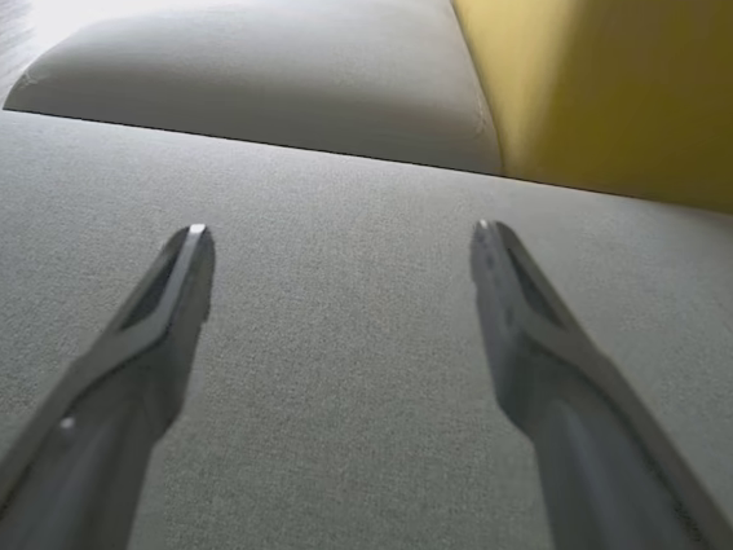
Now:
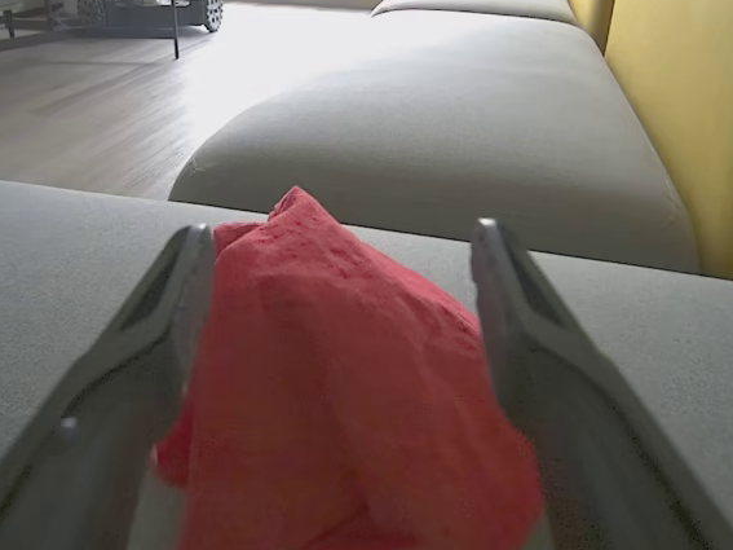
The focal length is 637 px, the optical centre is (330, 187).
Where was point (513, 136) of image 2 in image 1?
[347, 57]
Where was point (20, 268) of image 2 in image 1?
out of view
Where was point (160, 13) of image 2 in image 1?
out of view
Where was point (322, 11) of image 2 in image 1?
out of view
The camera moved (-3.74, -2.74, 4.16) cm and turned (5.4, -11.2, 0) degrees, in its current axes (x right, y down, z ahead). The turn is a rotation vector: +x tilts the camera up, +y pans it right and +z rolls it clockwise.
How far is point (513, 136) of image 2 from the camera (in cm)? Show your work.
Same point in image 1: (347, 57)
Lens distortion: small
Without the rotation = (347, 57) rotated by (-5.4, 11.2, 0) degrees = (473, 116)
Disparity in x = 473 - 513 = -40 px
Pixels from centre = 473 - 330 = 143 px
Depth = (focal length · move right - pixels from centre · move ahead) / disparity = (637 · (-3.74) - 143 · 4.16) / (-40) = (-2382.38 - 594.88) / (-40) = -2977.26 / (-40) = 74.4 cm
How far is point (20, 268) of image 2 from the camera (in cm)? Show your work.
Same point in image 1: out of view, so can't triangulate
Depth ≈ 41.9 cm
